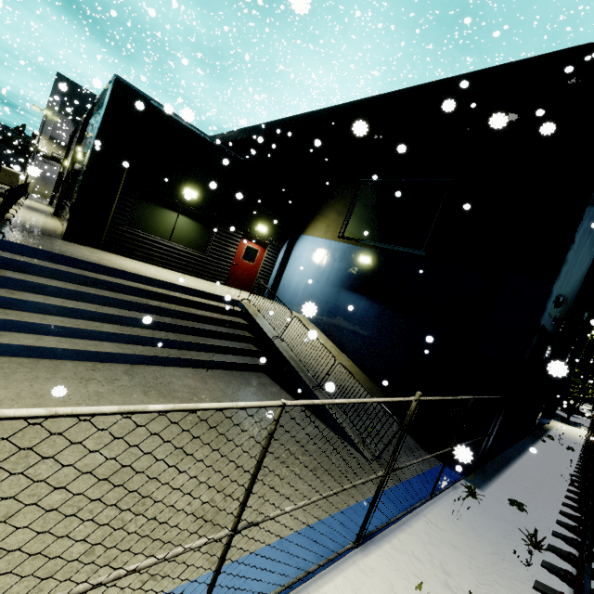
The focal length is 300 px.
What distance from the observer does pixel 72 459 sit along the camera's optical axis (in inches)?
139

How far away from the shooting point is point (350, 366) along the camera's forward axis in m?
10.4

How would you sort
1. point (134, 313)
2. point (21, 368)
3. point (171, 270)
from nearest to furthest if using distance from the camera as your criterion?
point (21, 368), point (134, 313), point (171, 270)

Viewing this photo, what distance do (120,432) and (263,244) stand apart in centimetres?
1055

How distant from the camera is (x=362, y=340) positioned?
1077 cm

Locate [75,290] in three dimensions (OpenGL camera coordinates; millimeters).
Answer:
(-4885, 154, -6555)

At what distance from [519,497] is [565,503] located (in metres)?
1.43

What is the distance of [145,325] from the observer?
7.23 metres

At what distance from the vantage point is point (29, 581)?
2326 mm

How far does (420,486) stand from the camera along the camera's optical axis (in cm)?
586

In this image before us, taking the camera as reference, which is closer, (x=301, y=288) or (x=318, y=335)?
(x=318, y=335)

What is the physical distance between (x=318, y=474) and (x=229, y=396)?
8.29 feet

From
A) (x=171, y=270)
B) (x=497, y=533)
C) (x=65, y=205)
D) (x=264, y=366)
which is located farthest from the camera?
(x=65, y=205)

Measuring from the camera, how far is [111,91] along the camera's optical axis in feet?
28.4

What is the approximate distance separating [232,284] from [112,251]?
4.82m

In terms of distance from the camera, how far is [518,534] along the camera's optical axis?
5523 mm

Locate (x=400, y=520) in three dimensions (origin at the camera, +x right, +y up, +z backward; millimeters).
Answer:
(1637, -3532, -4699)

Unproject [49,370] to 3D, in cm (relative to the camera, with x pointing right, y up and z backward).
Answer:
(-419, -125, -503)

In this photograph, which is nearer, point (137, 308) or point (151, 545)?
point (151, 545)

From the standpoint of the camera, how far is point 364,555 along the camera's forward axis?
12.4 feet

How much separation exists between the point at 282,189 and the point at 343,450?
10901mm

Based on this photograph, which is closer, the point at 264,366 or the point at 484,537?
the point at 484,537

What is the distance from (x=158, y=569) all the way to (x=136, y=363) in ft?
14.3
